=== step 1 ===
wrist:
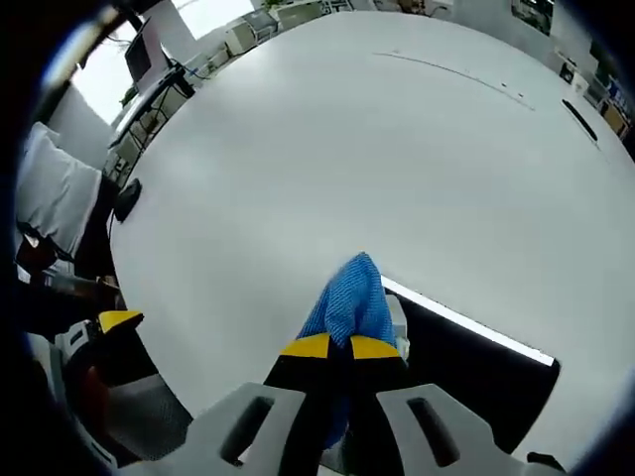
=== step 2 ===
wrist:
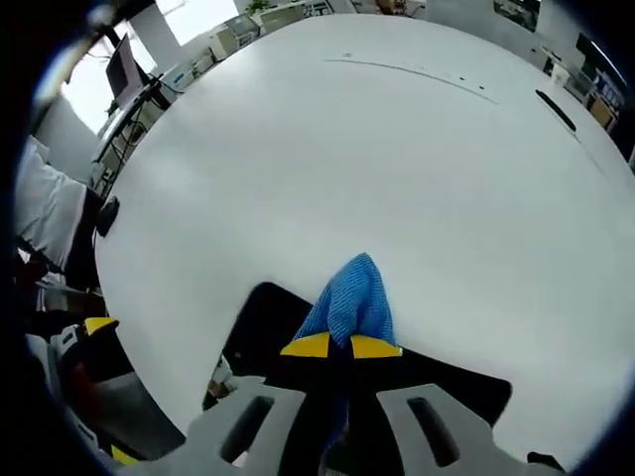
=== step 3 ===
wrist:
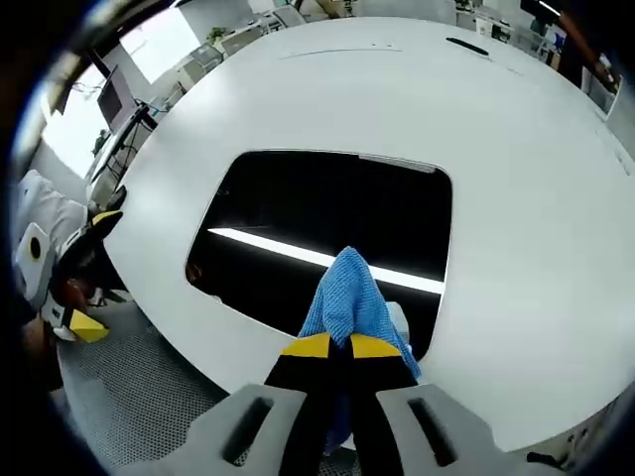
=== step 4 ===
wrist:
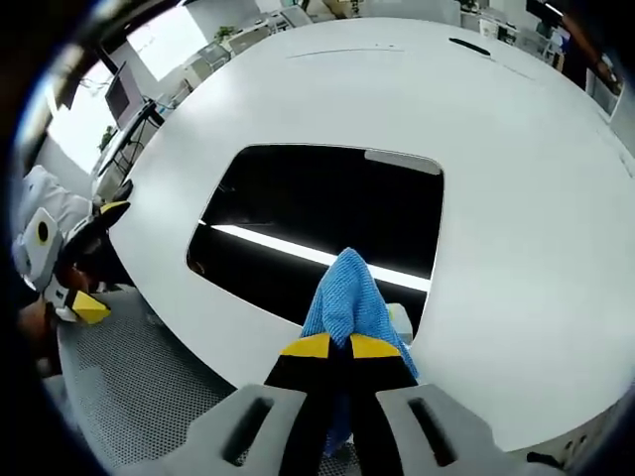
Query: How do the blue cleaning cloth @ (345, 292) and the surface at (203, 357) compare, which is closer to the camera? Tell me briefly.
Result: The blue cleaning cloth @ (345, 292) is the nearer one.
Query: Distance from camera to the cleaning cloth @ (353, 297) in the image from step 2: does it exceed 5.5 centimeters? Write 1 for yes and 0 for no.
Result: 1
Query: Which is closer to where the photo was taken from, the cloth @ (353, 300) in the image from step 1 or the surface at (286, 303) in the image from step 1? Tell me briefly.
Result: That's the cloth @ (353, 300) in the image from step 1.
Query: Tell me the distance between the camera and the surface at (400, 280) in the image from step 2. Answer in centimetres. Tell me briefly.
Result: Roughly 14.3 centimeters.
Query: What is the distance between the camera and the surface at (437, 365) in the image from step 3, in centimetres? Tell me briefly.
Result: Around 11.0 centimeters.
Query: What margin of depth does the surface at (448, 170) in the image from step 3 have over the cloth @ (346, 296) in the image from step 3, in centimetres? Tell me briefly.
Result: About 5.2 centimeters further away.
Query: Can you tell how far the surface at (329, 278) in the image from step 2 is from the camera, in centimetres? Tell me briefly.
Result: The depth is 15.2 centimeters.
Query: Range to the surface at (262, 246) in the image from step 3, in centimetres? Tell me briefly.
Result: Roughly 16.5 centimeters.
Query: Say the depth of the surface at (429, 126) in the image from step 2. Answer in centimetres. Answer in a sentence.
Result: The surface at (429, 126) in the image from step 2 sits about 18.9 centimeters away.
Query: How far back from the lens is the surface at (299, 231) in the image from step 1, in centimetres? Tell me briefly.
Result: The depth is 16.7 centimeters.
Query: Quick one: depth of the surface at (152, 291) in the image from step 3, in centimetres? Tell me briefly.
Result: Maybe 18.6 centimeters.
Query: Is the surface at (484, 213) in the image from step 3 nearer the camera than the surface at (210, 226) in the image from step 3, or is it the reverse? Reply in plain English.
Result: The surface at (484, 213) in the image from step 3, it seems.
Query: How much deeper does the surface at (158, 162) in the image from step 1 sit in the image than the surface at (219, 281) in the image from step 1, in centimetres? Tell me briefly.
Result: Something like 12.6 centimeters.
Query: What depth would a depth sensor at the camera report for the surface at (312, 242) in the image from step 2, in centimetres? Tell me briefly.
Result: About 16.5 centimeters.
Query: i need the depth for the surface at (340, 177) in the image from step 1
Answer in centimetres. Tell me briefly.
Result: Somewhere near 17.6 centimeters.
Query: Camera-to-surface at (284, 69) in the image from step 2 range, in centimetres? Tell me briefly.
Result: Estimated at 29.1 centimeters.
